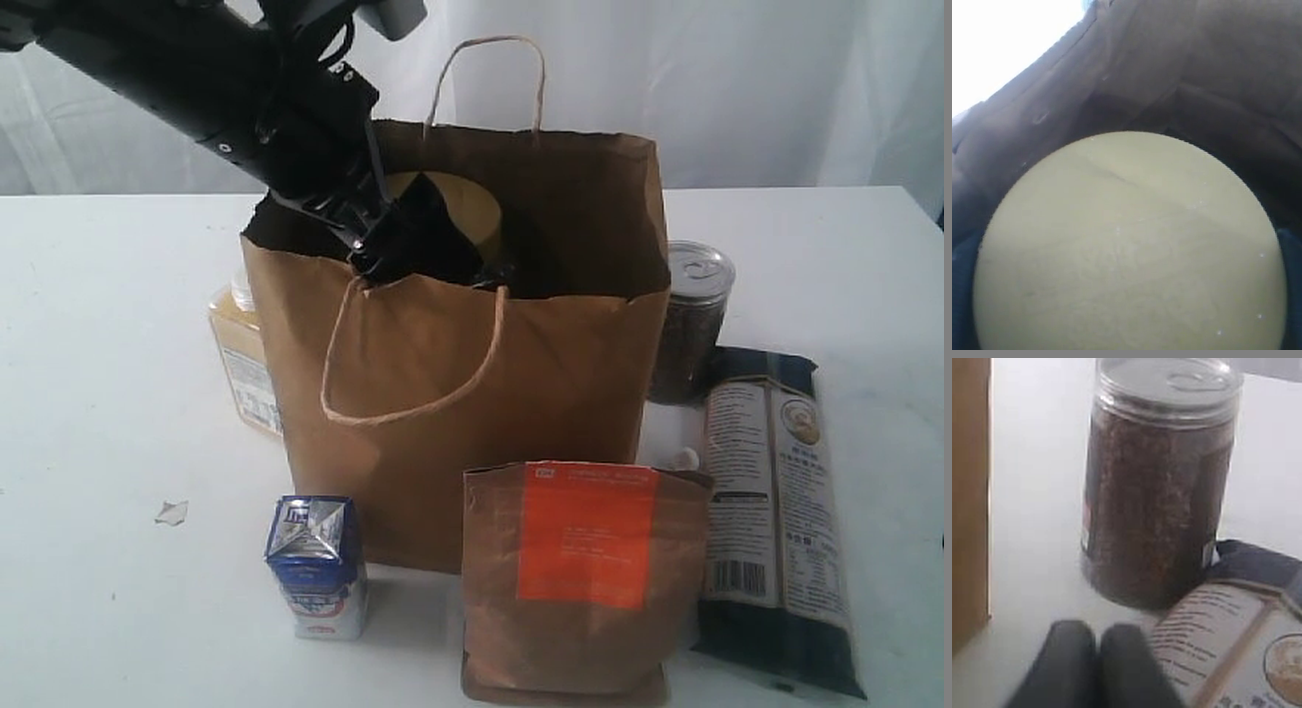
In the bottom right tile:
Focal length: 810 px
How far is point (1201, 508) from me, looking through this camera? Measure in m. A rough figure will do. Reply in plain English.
About 0.41 m.
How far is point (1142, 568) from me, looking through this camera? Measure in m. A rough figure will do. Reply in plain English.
About 0.42 m.
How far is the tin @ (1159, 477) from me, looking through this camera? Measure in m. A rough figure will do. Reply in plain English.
About 0.39 m.
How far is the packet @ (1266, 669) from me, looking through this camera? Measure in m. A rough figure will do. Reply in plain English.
About 0.36 m.
